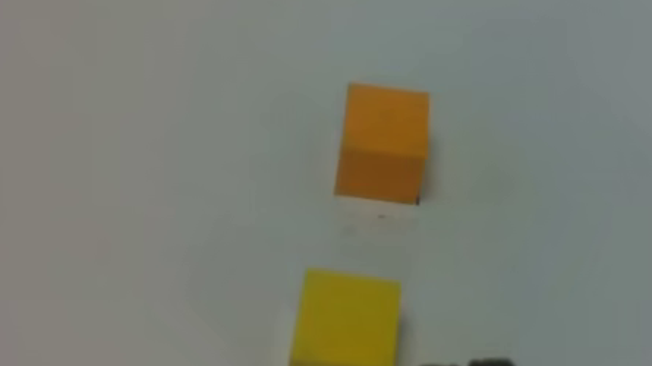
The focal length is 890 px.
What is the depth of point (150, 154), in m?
0.437
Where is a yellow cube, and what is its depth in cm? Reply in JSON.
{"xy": [345, 334], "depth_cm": 35.8}
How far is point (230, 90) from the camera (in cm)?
47.2
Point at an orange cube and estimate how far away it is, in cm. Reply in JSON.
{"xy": [383, 139], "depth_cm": 41.7}
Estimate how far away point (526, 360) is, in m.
0.408
